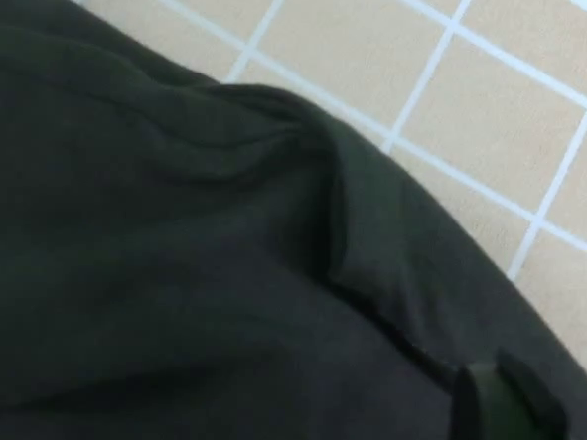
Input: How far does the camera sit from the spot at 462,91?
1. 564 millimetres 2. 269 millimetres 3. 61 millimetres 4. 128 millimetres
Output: 2. 269 millimetres
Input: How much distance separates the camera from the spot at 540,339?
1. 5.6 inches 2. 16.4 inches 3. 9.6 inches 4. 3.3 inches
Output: 3. 9.6 inches
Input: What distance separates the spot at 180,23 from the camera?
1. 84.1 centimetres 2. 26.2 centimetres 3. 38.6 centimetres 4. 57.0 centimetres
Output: 2. 26.2 centimetres
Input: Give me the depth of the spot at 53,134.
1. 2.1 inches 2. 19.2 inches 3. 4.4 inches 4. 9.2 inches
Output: 4. 9.2 inches
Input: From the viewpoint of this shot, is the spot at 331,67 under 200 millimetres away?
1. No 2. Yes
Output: 1. No
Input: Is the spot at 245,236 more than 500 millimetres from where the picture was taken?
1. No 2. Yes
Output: 1. No
